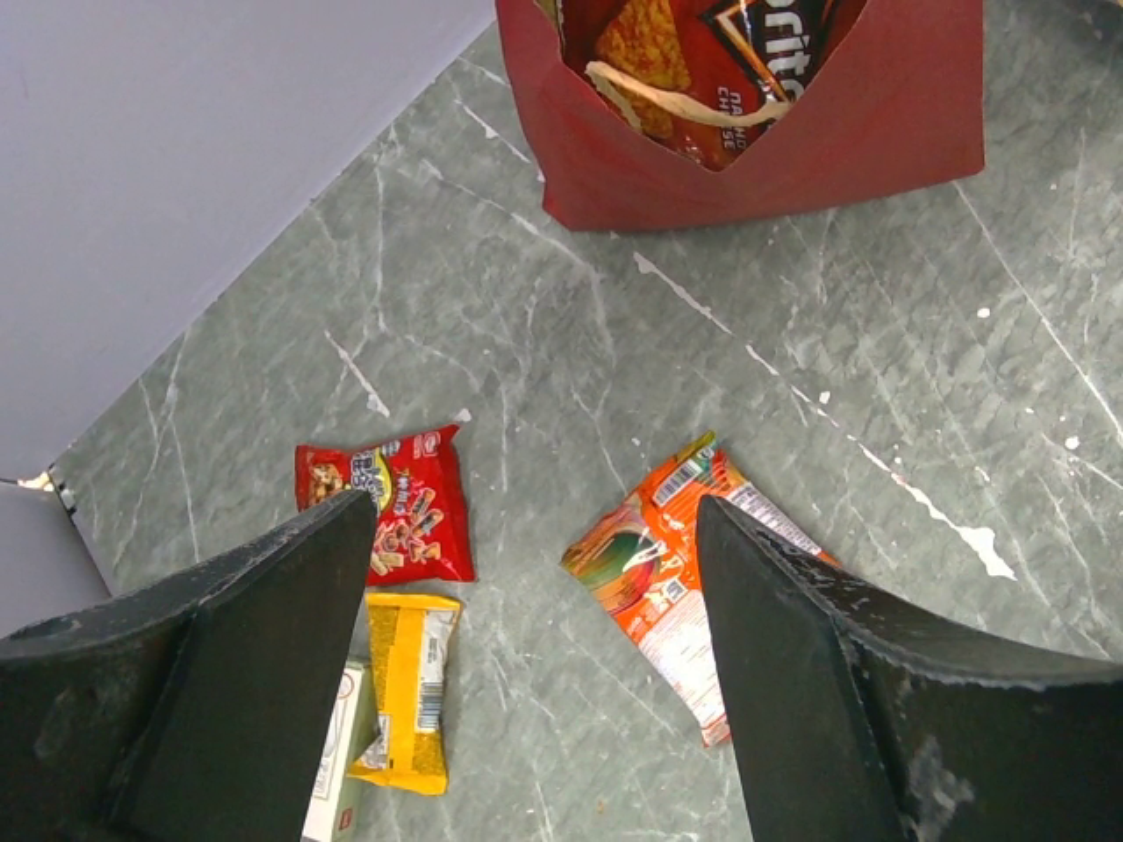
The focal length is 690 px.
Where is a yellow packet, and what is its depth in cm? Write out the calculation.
Pixel: (411, 623)
Endpoints: (396, 786), (414, 594)
Apparent span = sqrt((414 - 396)^2 + (786 - 594)^2) = 193 px
True span ≈ 12.5 cm
Depth = focal length * true span / apparent span = 690 * 12.5 / 193 = 44.7 cm
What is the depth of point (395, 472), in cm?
49.7
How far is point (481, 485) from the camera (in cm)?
50.9
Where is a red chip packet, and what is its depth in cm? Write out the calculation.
Pixel: (411, 474)
Endpoints: (375, 445), (390, 583)
Apparent span = sqrt((390 - 375)^2 + (583 - 445)^2) = 139 px
True span ≈ 10.1 cm
Depth = focal length * true span / apparent span = 690 * 10.1 / 139 = 50.1 cm
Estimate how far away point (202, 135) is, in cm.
53.4
